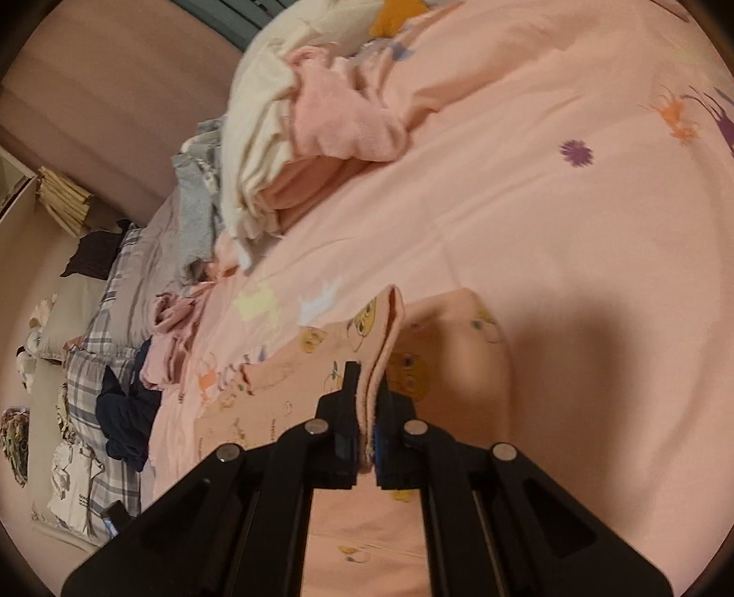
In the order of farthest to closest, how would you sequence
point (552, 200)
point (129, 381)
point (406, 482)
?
point (129, 381) > point (552, 200) > point (406, 482)

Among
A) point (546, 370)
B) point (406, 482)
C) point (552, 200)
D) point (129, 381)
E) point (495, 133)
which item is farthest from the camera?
point (129, 381)

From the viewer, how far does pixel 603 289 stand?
11.5 centimetres

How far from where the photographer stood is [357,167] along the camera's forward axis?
0.280 m

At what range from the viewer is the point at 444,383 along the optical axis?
151mm

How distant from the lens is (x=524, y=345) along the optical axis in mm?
136

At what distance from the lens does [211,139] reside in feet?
1.206

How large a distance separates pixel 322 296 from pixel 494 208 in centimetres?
16.3

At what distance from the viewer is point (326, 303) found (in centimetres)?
25.0

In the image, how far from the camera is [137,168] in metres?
0.922

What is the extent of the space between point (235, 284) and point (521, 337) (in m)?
0.386

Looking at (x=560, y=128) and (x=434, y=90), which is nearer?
(x=560, y=128)

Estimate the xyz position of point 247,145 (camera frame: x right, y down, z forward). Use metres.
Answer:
(-0.117, -0.150, 0.235)

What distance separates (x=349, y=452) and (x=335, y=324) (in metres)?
0.156

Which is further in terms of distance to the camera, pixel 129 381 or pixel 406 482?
pixel 129 381

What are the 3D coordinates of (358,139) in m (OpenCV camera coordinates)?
(-0.007, -0.138, 0.221)

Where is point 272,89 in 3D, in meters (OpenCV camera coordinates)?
(-0.091, -0.202, 0.210)

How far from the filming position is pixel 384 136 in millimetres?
226

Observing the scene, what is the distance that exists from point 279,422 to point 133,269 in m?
0.903

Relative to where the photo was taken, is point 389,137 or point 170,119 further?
point 170,119

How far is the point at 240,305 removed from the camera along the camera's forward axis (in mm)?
329

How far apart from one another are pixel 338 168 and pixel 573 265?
10.01 inches

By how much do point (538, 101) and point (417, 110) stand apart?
0.130 meters
